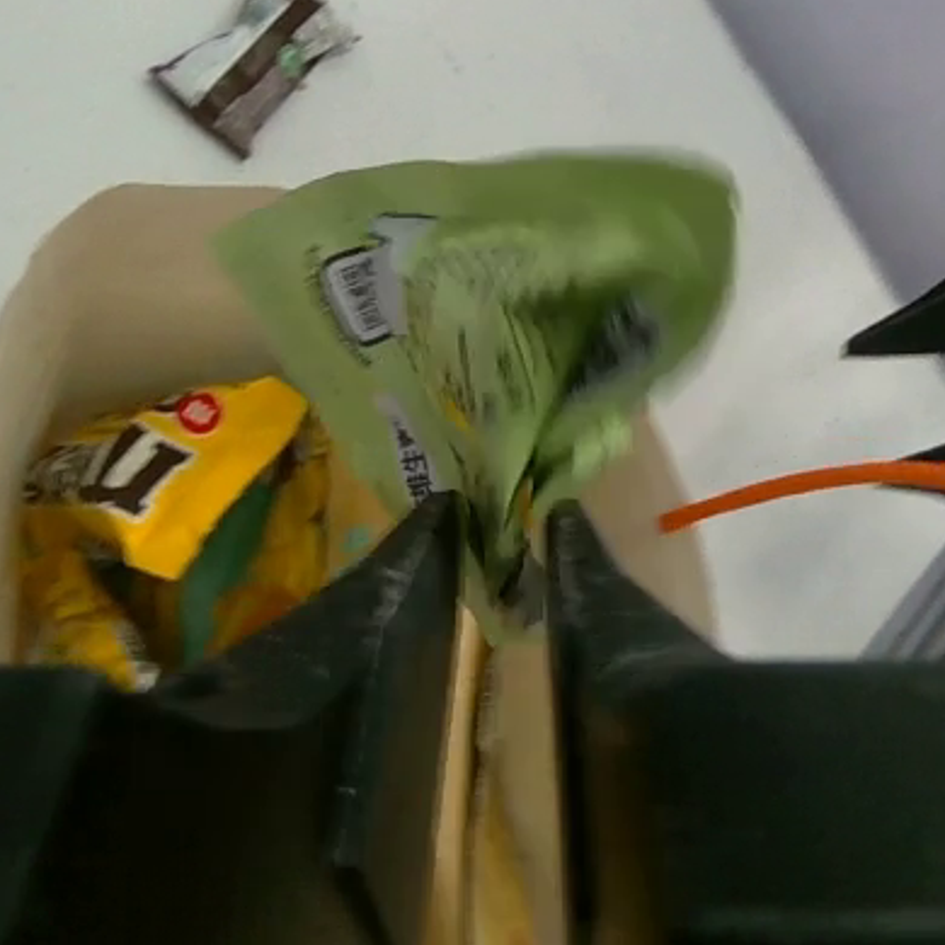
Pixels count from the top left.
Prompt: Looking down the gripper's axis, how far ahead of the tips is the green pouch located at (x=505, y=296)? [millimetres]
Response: 8 mm

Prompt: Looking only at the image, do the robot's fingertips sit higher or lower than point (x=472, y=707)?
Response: Higher

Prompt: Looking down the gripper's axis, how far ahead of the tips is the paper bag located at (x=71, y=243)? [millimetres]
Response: 60 mm

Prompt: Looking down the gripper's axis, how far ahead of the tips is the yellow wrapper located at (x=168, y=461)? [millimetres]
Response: 63 mm

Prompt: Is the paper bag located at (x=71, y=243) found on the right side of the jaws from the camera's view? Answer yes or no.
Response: No

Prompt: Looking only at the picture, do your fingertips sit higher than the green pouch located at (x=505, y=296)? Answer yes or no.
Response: No

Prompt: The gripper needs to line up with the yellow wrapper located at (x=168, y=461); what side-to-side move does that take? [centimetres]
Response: 8.9 cm left

